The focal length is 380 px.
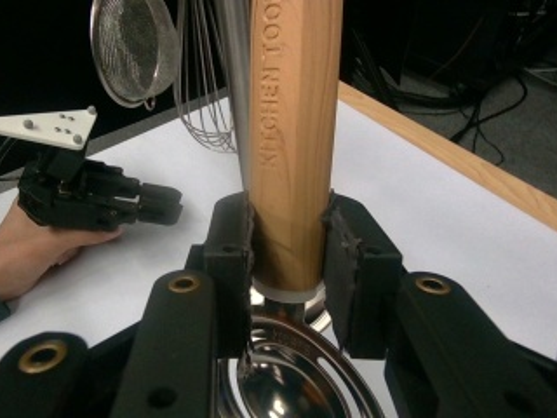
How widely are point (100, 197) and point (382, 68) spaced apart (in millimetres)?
1466

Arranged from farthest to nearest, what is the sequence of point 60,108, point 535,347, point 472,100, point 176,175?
point 472,100
point 60,108
point 176,175
point 535,347

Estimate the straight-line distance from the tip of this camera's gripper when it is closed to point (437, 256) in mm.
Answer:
302

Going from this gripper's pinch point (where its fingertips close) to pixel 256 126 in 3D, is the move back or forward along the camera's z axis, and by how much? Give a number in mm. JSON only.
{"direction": "back", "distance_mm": 21}

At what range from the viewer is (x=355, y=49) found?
59.47 inches

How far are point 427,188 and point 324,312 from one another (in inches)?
7.59

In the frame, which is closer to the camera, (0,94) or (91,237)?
(91,237)

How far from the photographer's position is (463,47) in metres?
1.46

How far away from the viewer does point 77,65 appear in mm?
1143

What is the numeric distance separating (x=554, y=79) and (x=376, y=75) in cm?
82.8

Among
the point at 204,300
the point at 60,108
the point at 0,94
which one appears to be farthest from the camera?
the point at 60,108

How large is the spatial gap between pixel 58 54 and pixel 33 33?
0.277 ft

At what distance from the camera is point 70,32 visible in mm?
1073

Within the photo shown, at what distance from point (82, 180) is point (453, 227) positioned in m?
0.36

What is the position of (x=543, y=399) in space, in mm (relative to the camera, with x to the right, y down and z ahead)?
(33, 24, 50)

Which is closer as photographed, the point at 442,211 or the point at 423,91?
the point at 442,211

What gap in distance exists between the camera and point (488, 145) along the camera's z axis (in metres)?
1.44

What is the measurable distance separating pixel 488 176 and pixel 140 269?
40.7 cm

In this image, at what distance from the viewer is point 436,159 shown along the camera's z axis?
0.46m

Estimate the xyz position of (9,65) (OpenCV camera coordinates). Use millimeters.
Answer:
(-778, -417, 1028)

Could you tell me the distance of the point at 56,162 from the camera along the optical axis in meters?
0.29

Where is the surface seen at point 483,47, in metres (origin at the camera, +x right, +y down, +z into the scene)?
(0.731, -0.580, 1.414)

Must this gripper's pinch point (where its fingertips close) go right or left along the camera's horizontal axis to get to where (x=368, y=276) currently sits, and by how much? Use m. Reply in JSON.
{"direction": "right", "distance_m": 0.018}

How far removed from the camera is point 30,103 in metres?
1.12

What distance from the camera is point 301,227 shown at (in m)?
0.10

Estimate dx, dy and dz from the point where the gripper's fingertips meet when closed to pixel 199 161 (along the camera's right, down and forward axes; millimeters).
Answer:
(-101, -68, 365)

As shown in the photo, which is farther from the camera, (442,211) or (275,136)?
(442,211)
